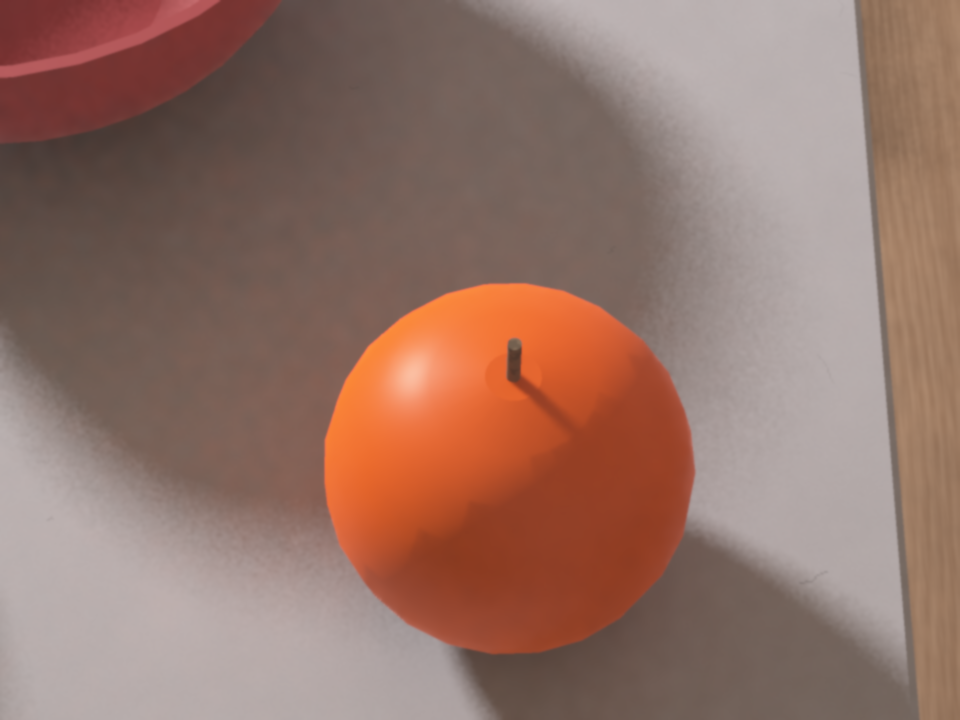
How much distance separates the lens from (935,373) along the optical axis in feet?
4.813

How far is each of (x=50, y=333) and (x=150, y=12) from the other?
9.0cm

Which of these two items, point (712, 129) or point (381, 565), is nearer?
point (381, 565)

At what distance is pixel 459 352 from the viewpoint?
332mm

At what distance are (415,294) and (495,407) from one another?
0.093 meters

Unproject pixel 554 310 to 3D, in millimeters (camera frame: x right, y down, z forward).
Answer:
(13, -9, 340)

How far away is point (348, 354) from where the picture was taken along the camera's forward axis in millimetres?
405

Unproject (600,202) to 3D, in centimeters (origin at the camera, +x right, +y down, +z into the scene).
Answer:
(2.7, -3.5, 42.7)

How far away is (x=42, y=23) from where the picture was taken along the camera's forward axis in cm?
44.9

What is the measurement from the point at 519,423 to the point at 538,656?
0.064 meters

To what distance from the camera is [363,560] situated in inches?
13.31

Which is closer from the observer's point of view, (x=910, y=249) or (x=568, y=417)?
(x=568, y=417)

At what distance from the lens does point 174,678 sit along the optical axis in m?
0.364

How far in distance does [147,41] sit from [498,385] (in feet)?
0.357

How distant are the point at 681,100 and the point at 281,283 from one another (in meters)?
0.104

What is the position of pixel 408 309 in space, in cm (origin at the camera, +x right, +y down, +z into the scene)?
(-1.5, -1.1, 41.1)

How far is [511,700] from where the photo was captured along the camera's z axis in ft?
1.189

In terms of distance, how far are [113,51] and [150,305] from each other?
0.198 feet

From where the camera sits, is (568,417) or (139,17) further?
(139,17)

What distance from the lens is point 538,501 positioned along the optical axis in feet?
1.053

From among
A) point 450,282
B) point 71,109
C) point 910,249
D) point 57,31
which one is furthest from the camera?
point 910,249

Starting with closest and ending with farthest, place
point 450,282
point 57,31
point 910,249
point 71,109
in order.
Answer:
point 71,109
point 450,282
point 57,31
point 910,249

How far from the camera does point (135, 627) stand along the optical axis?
37.0 centimetres
